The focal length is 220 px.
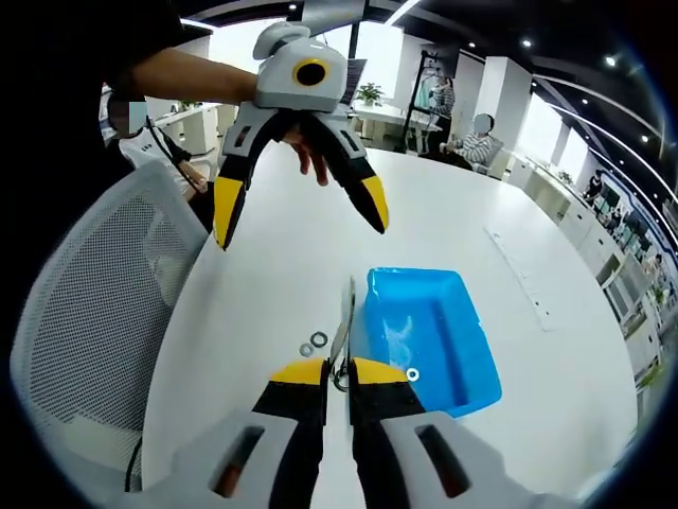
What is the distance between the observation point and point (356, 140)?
18.9cm

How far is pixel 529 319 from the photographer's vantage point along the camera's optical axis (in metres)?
0.271

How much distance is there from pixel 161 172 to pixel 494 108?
14.839 ft

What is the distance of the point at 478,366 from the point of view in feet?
0.603

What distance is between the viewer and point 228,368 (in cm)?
18.9

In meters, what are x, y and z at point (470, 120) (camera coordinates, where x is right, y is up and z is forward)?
(2.522, 2.684, 3.189)

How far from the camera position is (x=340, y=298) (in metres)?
0.273

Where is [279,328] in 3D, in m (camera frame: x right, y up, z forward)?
(-0.069, -0.077, 0.234)

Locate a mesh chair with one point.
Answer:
(96, 298)

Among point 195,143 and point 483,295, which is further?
point 195,143

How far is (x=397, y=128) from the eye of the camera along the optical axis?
234.2 centimetres

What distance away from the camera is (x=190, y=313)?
0.223 metres

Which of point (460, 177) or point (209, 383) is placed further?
point (460, 177)

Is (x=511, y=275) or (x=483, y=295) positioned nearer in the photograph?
(x=483, y=295)

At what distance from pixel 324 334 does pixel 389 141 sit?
9.365 feet

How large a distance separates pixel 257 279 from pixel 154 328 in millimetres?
169

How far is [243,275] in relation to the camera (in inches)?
10.99

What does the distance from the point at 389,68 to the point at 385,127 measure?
1.828 m
